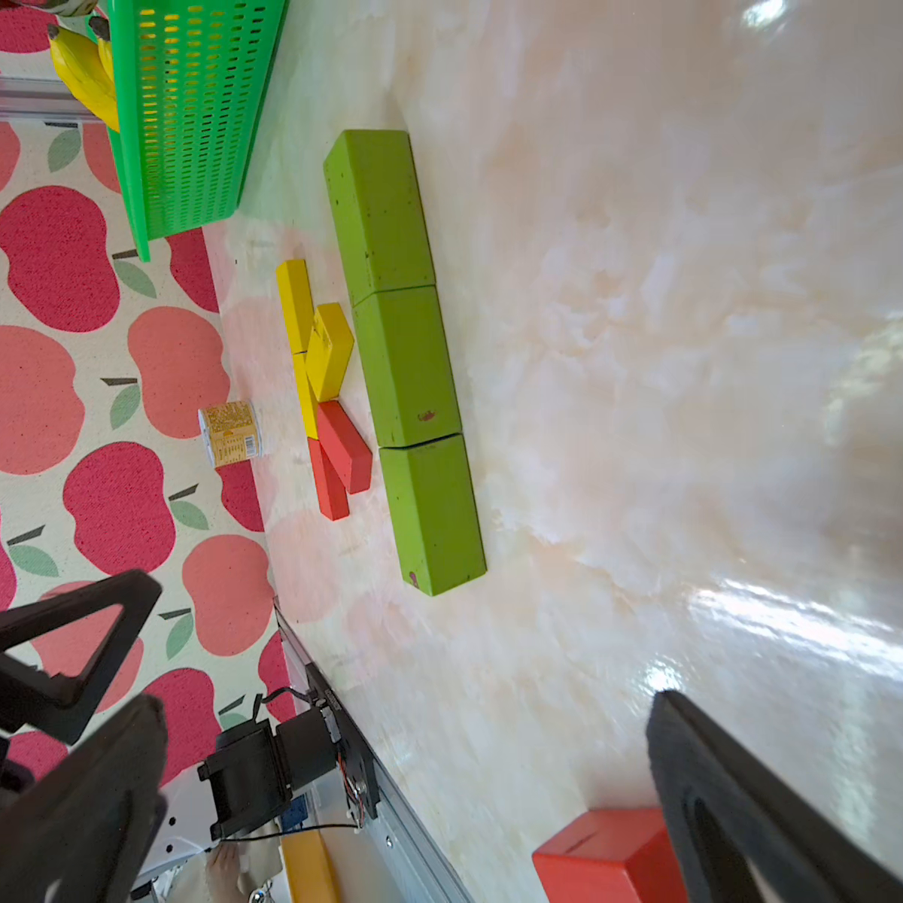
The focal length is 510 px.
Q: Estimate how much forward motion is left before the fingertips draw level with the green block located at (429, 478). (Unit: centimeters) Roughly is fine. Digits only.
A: 12
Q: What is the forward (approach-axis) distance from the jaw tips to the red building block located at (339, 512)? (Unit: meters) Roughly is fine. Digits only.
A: 0.25
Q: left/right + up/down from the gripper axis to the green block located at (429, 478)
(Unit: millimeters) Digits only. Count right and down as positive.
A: [12, 22]
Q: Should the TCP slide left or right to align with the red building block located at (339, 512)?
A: left
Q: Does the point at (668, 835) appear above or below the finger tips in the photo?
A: below
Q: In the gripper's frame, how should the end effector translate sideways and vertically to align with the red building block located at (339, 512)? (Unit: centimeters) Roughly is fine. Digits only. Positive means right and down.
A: [-5, 13]
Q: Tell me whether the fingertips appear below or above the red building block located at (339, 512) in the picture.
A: below
